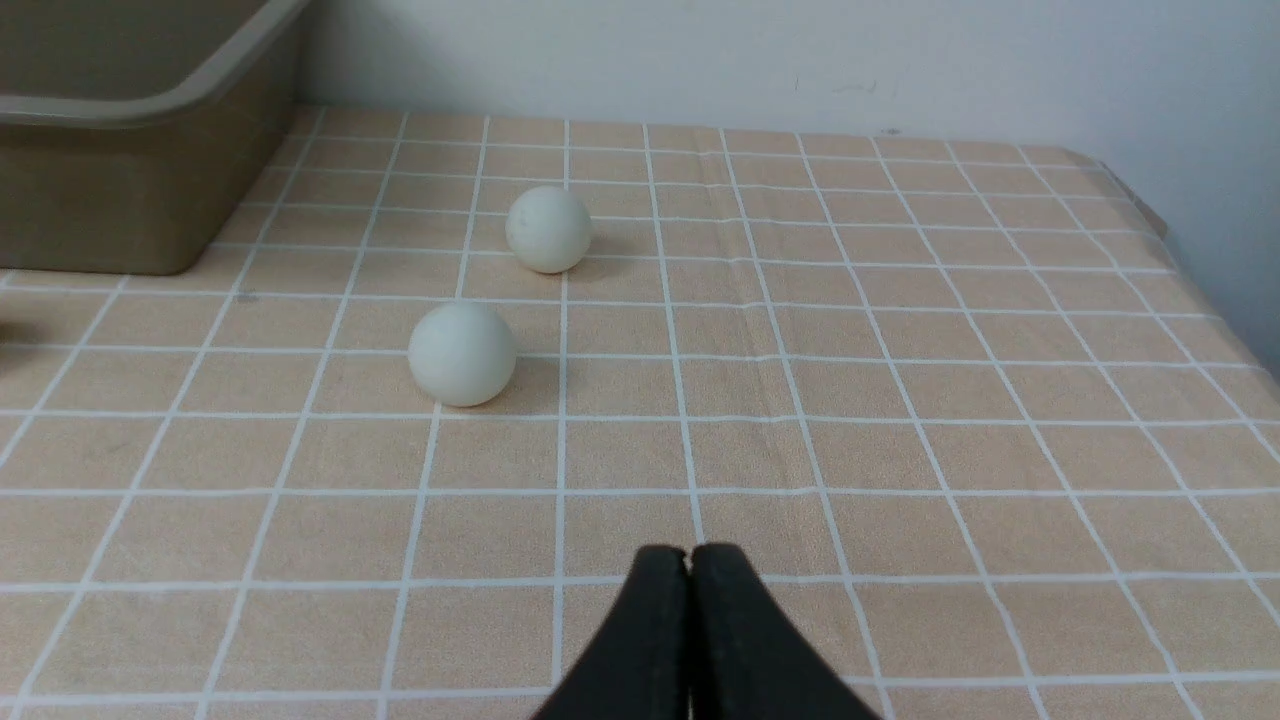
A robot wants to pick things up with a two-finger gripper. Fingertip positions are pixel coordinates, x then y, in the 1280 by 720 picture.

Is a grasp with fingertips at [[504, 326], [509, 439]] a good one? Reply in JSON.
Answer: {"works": true}

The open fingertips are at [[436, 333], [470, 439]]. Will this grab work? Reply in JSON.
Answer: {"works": true}

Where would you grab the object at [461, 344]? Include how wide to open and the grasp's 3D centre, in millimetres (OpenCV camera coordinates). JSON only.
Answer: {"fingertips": [[369, 375], [523, 423]], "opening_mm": 66, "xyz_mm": [-81, 9, 343]}

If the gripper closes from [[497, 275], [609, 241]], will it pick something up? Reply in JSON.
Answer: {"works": true}

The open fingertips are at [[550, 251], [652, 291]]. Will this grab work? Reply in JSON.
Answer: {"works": false, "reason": "finger_hits_object"}

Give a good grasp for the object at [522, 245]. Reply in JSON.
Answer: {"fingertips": [[490, 272], [606, 237]]}

